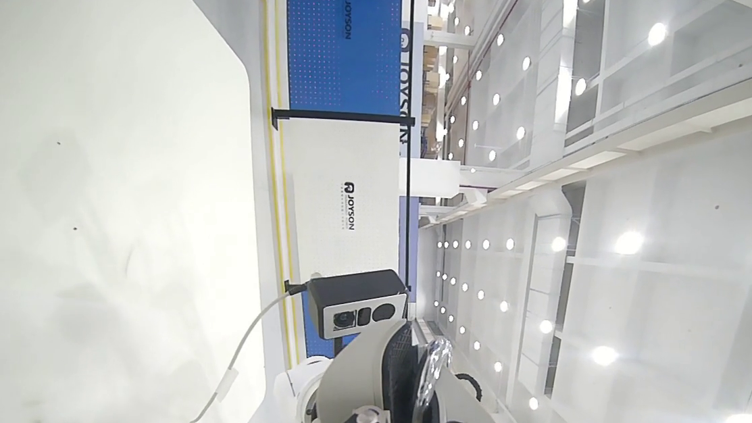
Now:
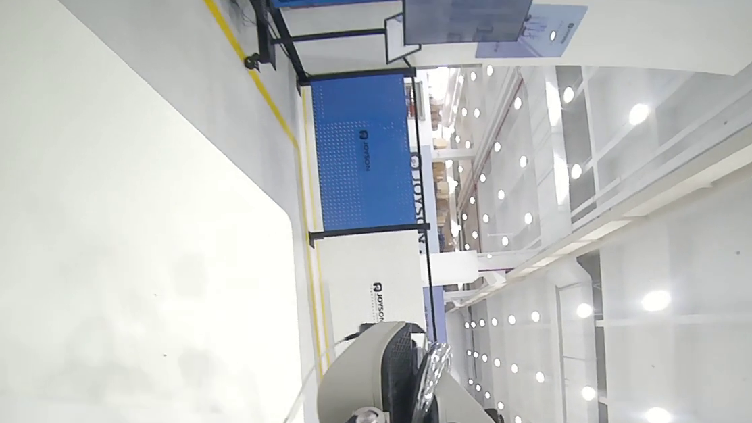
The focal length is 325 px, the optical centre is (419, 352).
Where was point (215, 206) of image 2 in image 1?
[147, 32]
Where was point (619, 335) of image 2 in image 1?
[587, 274]
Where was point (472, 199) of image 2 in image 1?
[463, 99]
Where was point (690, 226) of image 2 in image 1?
[679, 171]
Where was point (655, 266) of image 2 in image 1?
[636, 208]
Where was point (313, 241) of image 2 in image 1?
[276, 120]
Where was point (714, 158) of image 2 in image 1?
[721, 101]
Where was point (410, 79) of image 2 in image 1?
out of view
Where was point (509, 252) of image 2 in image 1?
[494, 169]
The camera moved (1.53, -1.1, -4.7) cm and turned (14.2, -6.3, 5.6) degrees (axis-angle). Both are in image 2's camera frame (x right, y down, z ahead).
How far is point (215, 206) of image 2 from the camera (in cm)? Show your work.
Same point in image 1: (147, 32)
Lens distortion: too large to triangulate
Estimated depth ≈ 39.7 cm
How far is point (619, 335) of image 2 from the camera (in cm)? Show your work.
Same point in image 1: (587, 274)
Lens distortion: small
Corrected for the turn = (587, 274) rotated by (-14.2, 6.3, -5.6) degrees = (623, 336)
Disparity in x = 623 - 619 = 4 px, too small to triangulate
Estimated depth ≈ 658.6 cm
